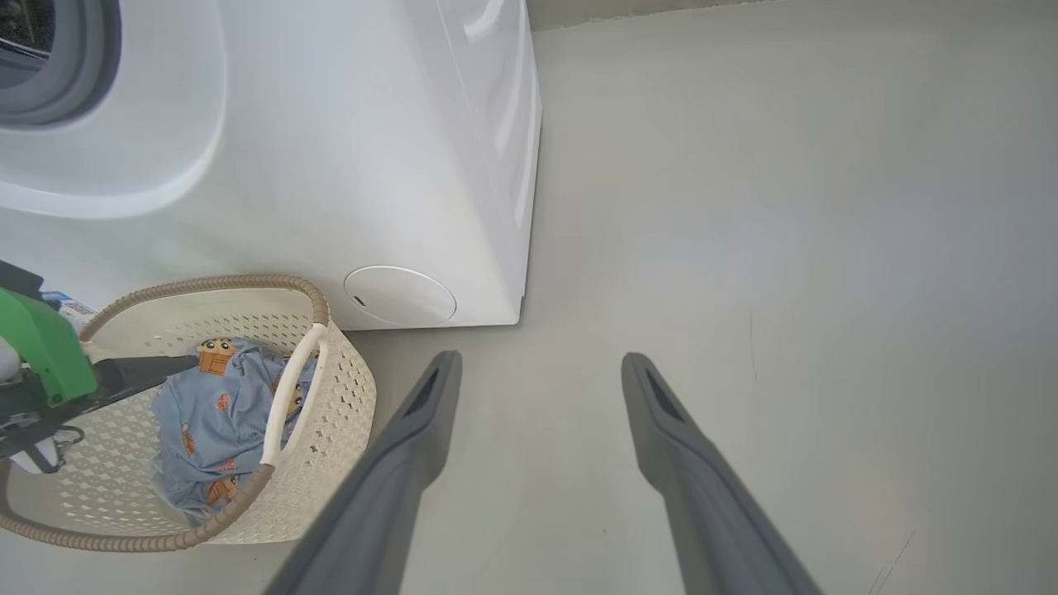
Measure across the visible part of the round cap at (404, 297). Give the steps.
Real size ≈ 10.4 cm
Edge pixels: (350, 274), (449, 317)
Apparent size = √((449 - 350)² + (317 - 274)²) = 108 px
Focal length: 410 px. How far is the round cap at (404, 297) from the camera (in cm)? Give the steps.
Distance from the camera = focal length × real size / apparent size = 410 × 10.4 / 108 = 39.5 cm
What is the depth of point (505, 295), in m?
0.387
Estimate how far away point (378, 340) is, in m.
0.471
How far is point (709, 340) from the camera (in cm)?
40.0
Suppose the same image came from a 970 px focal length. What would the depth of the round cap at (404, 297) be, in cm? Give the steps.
Distance from the camera = focal length × real size / apparent size = 970 × 10.4 / 108 = 93.4 cm
